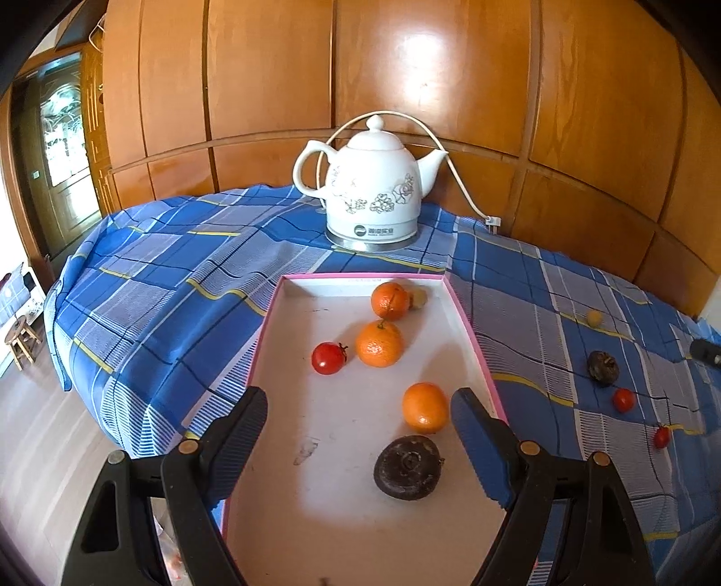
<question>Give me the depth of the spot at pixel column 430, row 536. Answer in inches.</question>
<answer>5.2 inches</answer>
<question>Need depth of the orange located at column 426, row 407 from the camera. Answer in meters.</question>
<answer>0.180 meters</answer>
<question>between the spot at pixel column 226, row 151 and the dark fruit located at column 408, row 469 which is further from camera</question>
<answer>The spot at pixel column 226, row 151</answer>
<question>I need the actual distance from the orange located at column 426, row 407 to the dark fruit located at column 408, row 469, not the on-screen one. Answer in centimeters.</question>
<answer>4.6 centimeters</answer>
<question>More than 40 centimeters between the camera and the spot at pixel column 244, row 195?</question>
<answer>Yes</answer>
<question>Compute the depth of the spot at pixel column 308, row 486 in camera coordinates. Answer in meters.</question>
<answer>0.161 meters</answer>
